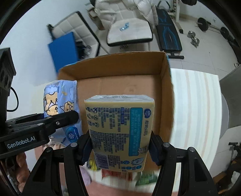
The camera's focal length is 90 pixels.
Kindly provide the distance between point 193,92 and the bench at pixel 168,32. Report lengths in mm.
Answer: 1118 mm
Could you tell me how far apart the yellow tissue pack at pixel 120,129 and point 184,151 really are? Report lengths in mm.
Answer: 66 mm
distance from camera to the bench at pixel 168,32? Report lengths in mm.
Answer: 816 mm
Depth reading at the yellow tissue pack at pixel 120,129? Report lengths in mm.
Answer: 80 mm
